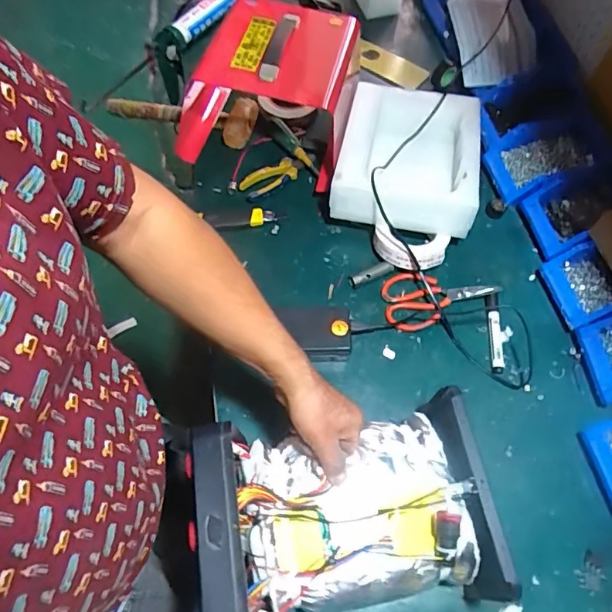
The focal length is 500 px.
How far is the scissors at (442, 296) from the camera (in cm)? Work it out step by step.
Opposite edges: (391, 276), (497, 293)
True size across the view ≈ 16.8 cm
Size in pixels = √((497 − 391)² + (293 − 276)²) = 107 px
Distance = focal length × true size ÷ size in pixels = 500 × 16.8 ÷ 107 = 78.5 cm
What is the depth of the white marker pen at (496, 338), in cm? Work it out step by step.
Opposite edges: (491, 293), (498, 374)
True size across the view ≈ 12.3 cm
Size in pixels = √((498 − 491)² + (374 − 293)²) = 81 px
Distance = focal length × true size ÷ size in pixels = 500 × 12.3 ÷ 81 = 75.9 cm
